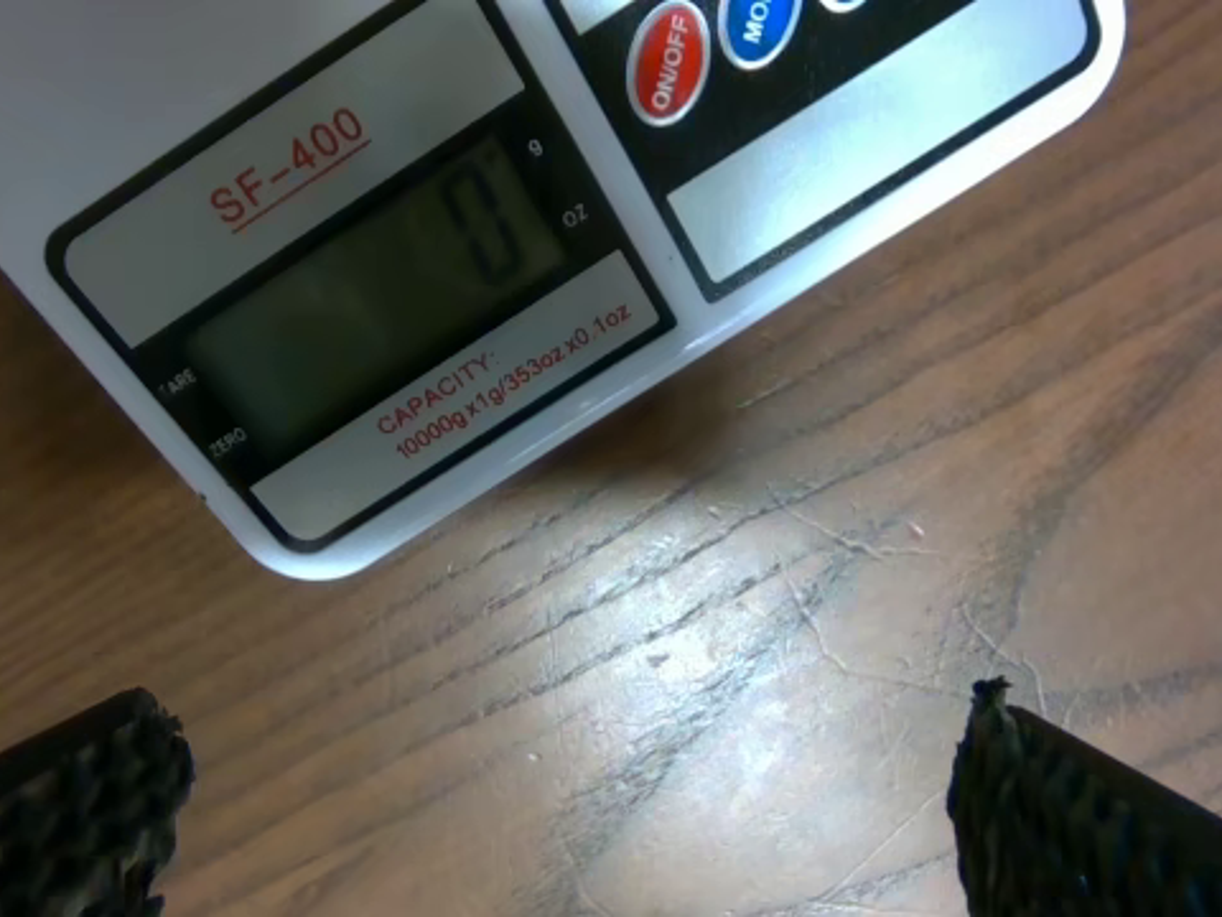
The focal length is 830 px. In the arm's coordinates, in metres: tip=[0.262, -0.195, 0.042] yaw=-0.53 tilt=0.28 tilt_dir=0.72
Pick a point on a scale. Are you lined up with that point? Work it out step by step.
Scale: pixel (378, 225)
Spot straight below the gripper: (545, 590)
Offset right in the image ≈ -0.024 m
Offset up in the image ≈ 0.060 m
Image right, in the arm's axes = (cos(yaw), sin(yaw)) = (cos(-0.53), sin(-0.53)) = (0.863, -0.506)
Image up, in the arm's axes = (-sin(yaw), cos(yaw)) = (0.506, 0.863)
Move = offset right × image right + offset up × image up = -0.024 × (0.863, -0.506) + 0.060 × (0.506, 0.863) = (0.010, 0.064) m
Goal = tip + move = (0.262, -0.195) + (0.010, 0.064) = (0.272, -0.131) m
Length of the move = √(0.010² + 0.064²) = 0.065 m
Lined up (within 0.02 m)? 0.065 ≥ 0.02, so no
